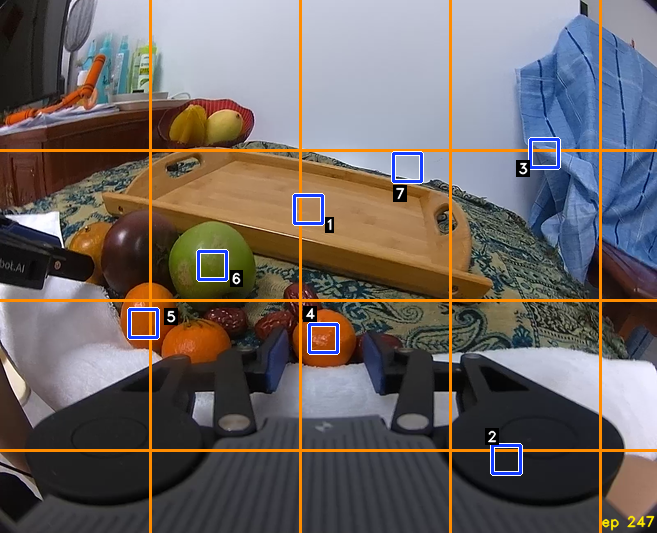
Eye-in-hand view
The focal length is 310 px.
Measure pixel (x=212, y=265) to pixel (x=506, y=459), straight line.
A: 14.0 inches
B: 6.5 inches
B
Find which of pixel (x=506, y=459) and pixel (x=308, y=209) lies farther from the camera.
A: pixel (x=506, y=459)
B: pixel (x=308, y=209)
B
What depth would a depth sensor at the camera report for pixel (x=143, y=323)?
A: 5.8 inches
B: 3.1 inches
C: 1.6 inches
A
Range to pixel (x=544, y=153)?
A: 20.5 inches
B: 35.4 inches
A
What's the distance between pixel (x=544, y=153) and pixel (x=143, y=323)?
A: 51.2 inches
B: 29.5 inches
B
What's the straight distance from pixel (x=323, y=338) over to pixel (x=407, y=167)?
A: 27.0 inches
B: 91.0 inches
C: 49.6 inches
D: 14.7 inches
A
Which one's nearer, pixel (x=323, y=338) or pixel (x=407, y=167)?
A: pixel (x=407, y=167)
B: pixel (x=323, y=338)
B
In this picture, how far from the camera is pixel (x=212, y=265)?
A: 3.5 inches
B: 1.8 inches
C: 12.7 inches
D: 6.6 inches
D
